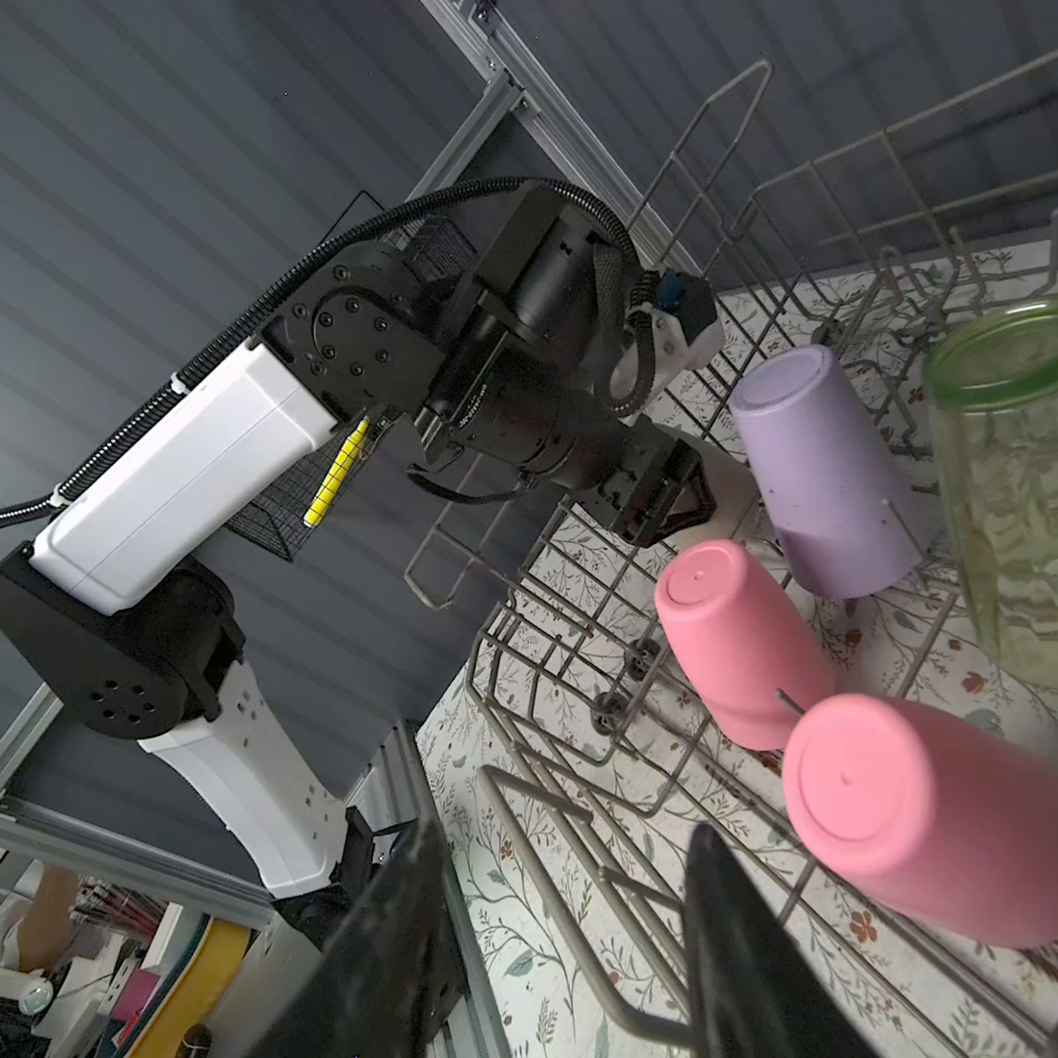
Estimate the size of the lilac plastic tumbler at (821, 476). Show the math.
True size ≈ 14.0 cm
Edges: (759, 367), (885, 587)
Apparent size = √((885 - 759)² + (587 - 367)²) = 254 px
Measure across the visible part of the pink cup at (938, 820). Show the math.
True size ≈ 6.7 cm
Edges: (895, 910), (982, 731)
Apparent size = √((982 - 895)² + (910 - 731)²) = 199 px
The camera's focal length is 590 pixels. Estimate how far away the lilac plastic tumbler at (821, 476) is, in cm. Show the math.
Distance from the camera = focal length × true size / apparent size = 590 × 14.0 / 254 = 32.5 cm
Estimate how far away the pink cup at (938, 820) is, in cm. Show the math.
Distance from the camera = focal length × true size / apparent size = 590 × 6.7 / 199 = 19.9 cm
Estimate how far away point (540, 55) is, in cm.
71.8
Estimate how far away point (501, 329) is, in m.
0.283
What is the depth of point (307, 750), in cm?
80.6
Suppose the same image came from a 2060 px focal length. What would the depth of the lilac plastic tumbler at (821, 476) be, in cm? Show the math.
Distance from the camera = focal length × true size / apparent size = 2060 × 14.0 / 254 = 113.5 cm
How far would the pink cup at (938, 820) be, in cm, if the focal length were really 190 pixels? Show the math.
Distance from the camera = focal length × true size / apparent size = 190 × 6.7 / 199 = 6.4 cm
